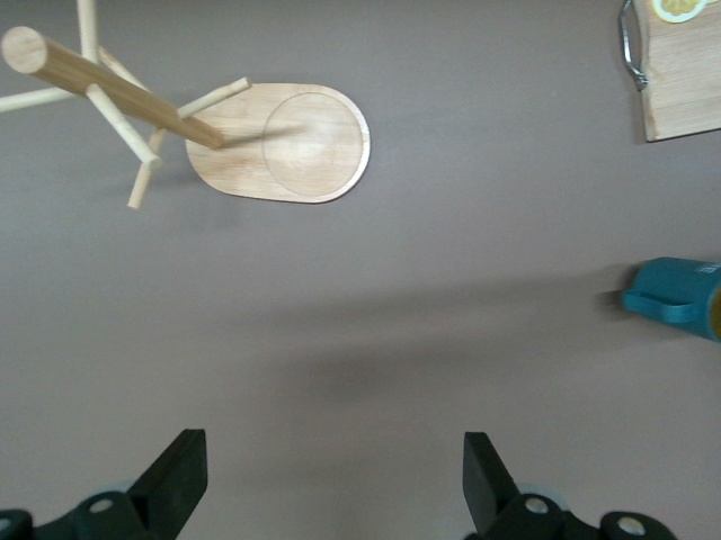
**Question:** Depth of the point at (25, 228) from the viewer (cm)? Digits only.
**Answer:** 54.2

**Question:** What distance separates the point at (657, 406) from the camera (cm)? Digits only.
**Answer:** 55.7

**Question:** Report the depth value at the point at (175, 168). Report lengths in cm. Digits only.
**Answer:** 52.8

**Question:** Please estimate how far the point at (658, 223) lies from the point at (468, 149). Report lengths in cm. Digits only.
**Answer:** 24.9

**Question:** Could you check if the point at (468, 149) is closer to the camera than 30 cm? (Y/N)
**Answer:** N.

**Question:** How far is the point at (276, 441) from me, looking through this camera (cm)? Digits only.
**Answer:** 57.5

